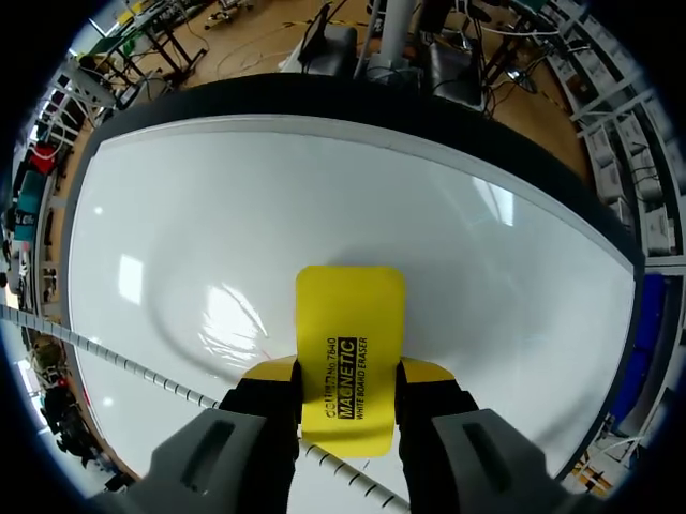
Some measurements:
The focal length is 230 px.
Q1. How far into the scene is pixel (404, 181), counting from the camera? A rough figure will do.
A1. 13 cm

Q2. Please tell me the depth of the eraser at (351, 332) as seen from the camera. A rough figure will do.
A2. 9 cm

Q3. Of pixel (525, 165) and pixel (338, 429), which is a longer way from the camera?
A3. pixel (525, 165)

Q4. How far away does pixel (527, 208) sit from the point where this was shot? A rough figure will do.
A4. 13 cm

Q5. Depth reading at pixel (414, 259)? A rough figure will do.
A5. 13 cm

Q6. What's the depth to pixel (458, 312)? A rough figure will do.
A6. 13 cm

